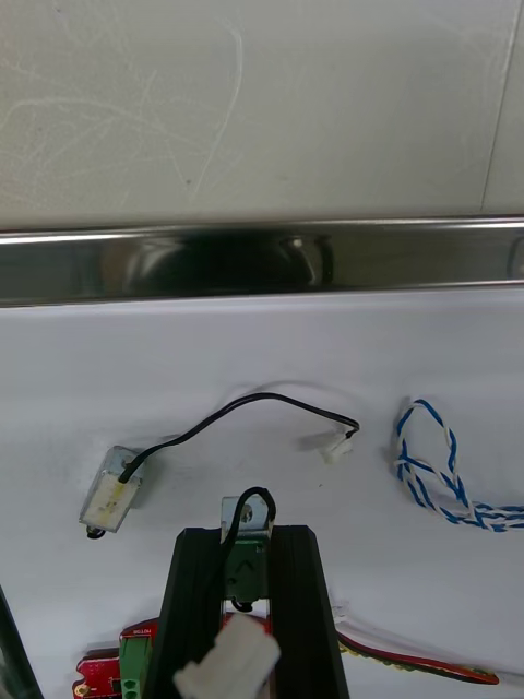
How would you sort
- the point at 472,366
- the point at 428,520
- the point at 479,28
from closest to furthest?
the point at 479,28 < the point at 472,366 < the point at 428,520

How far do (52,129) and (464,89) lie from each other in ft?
0.280

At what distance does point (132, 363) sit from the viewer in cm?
10.7

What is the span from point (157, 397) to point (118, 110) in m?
0.066

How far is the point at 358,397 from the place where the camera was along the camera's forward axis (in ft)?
0.382

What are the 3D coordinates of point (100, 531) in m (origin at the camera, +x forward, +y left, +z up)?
(0.121, 0.043, -0.055)

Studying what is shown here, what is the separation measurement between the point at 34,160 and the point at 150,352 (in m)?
0.048

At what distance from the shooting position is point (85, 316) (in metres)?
0.101

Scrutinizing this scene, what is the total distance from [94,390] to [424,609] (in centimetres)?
14.8

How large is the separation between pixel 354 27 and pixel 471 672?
0.234 metres

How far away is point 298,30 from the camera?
0.269 feet

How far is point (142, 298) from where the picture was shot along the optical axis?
0.099 metres

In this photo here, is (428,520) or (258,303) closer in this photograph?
(258,303)

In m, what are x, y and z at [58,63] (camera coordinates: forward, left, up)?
(0.081, 0.037, 0.053)

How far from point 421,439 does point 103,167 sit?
110 millimetres

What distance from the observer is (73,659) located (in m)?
0.156

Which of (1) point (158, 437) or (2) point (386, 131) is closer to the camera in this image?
(2) point (386, 131)

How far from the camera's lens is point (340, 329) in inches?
4.23

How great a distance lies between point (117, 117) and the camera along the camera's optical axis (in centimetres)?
8.6

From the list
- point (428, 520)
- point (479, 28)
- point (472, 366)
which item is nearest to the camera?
point (479, 28)

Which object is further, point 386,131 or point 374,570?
point 374,570

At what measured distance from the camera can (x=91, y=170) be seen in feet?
0.294

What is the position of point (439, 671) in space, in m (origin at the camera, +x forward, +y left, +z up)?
(0.175, -0.078, -0.137)
